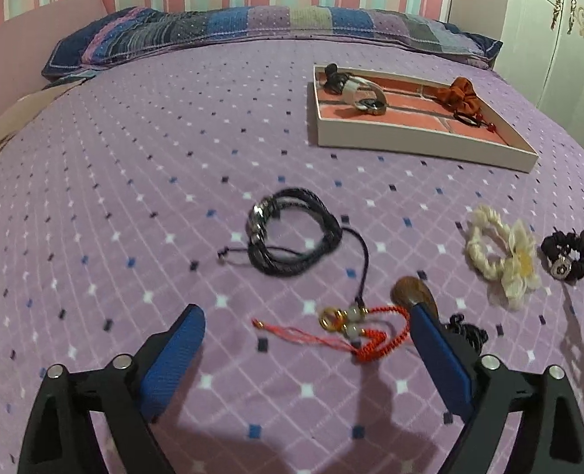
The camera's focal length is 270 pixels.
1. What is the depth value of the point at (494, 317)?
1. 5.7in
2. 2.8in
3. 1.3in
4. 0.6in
1
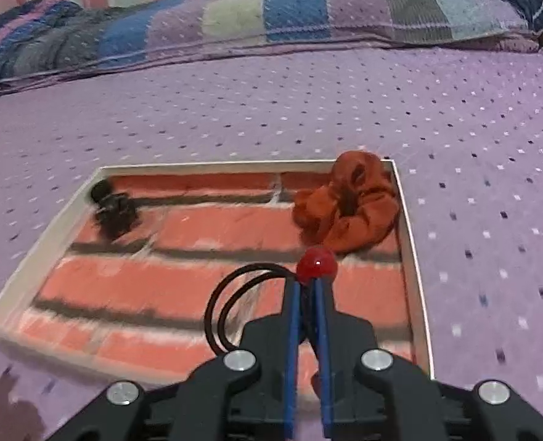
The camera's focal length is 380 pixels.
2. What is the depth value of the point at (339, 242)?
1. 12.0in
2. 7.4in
1
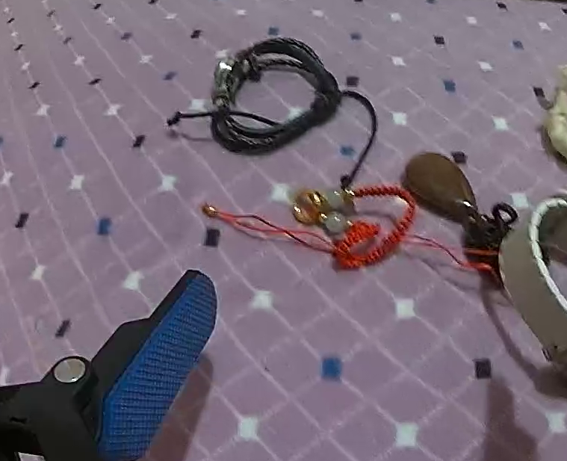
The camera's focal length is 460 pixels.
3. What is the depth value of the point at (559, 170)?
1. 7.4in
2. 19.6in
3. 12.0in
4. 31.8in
1
